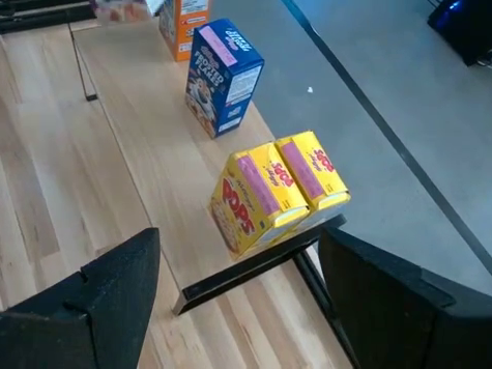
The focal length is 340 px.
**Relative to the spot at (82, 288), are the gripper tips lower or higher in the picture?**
The gripper tips are higher in the picture.

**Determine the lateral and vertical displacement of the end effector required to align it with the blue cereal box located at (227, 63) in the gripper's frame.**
Go 0.4 cm right and 4.9 cm up.

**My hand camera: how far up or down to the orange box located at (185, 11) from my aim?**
Jog 10.8 cm up.

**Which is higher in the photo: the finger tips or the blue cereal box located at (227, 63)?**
In the photo, the blue cereal box located at (227, 63) appears higher than the finger tips.

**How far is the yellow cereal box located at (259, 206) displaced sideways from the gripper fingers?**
2.8 cm right, approximately.

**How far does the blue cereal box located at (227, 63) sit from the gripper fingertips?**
I'd put it at 26.5 cm.

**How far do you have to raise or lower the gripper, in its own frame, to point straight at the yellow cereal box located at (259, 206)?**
Shift 6.1 cm down.

